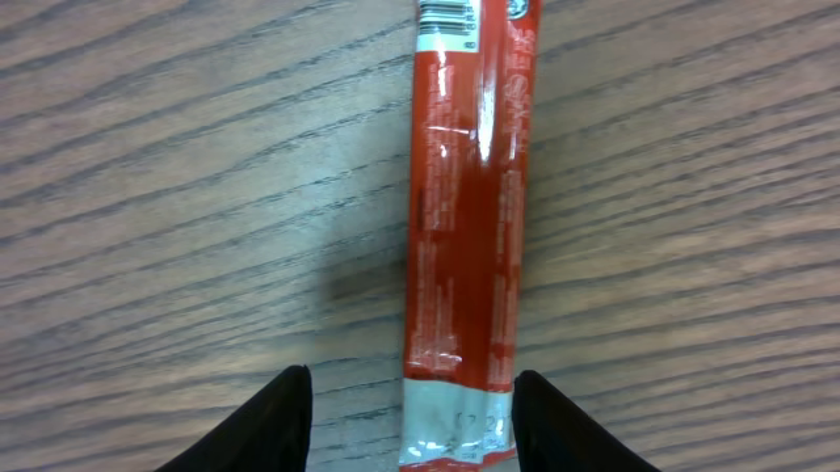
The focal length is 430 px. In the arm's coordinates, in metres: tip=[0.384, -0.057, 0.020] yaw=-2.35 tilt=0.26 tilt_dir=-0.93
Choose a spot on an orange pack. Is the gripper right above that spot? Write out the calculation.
Orange pack: at (477, 33)
Going straight down, the gripper lands at: (413, 356)
Error right in the image ≈ 0.015 m
Error up in the image ≈ 0.081 m
Image right, in the arm's axes = (cos(yaw), sin(yaw)) = (cos(-2.35), sin(-2.35)) = (-0.703, -0.711)
Image up, in the arm's axes = (-sin(yaw), cos(yaw)) = (0.711, -0.703)
Move = error right * image right + error up * image up = 0.015 * (-0.703, -0.711) + 0.081 * (0.711, -0.703) = (0.047, -0.068) m
Target = tip + move = (0.384, -0.057) + (0.047, -0.068) = (0.431, -0.125) m
Length of the move = sqrt(0.047^2 + (-0.068)^2) = 0.083 m
Lined up (within 0.02 m)? 0.083 >= 0.02, so no
